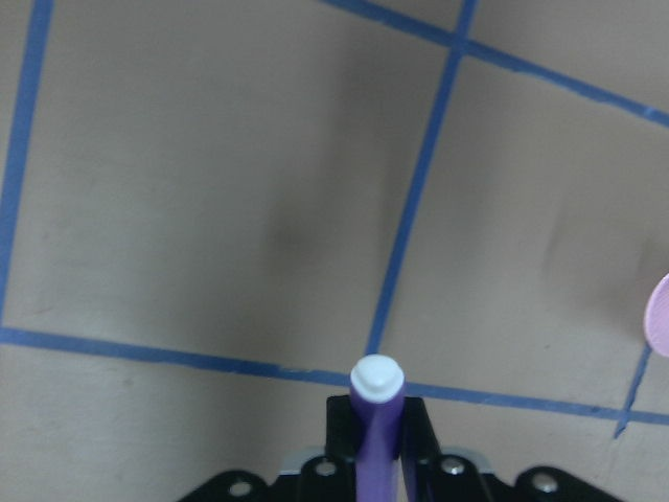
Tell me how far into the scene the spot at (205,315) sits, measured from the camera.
I'd estimate 12.6 inches.

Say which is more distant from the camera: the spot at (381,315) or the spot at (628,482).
Probably the spot at (628,482).

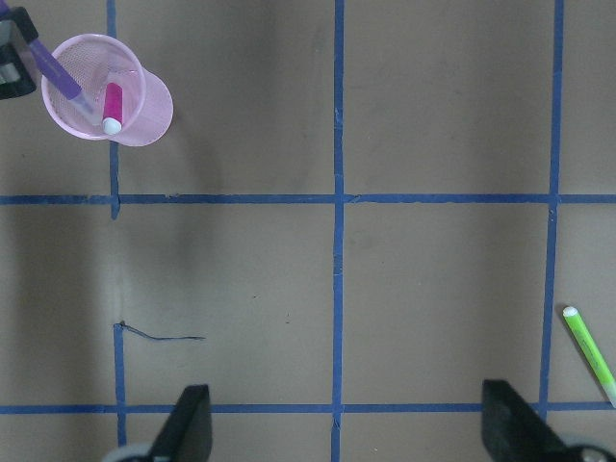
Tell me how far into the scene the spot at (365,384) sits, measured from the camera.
I'd estimate 20.2 inches.

